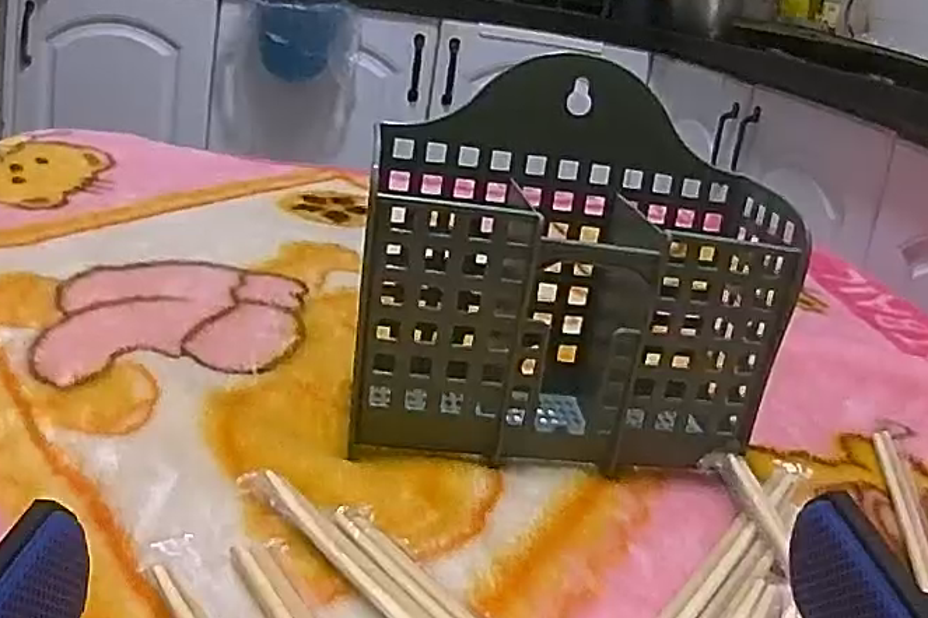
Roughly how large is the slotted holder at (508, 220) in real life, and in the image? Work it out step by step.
Actual span ≈ 17.5 cm
Opposite edges: (570, 461), (601, 60)
Apparent span = √((601 - 570)² + (461 - 60)²) = 402 px
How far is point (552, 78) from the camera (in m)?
0.37
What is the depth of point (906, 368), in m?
0.48
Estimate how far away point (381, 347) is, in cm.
32.9
